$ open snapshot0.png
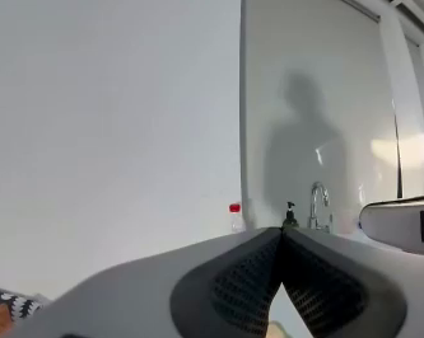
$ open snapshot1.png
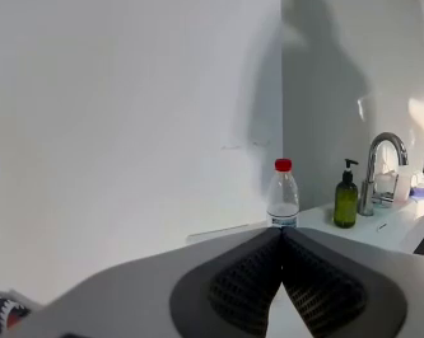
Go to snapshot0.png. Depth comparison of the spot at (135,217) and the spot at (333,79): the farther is the spot at (333,79).
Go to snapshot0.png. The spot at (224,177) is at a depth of 728 mm.
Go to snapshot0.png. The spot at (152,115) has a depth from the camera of 686 mm.
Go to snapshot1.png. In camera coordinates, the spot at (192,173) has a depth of 449 mm.
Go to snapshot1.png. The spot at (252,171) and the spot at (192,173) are 140 mm apart.
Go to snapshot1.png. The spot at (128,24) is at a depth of 363 mm.
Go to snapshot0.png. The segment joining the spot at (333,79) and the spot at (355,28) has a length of 786 mm.
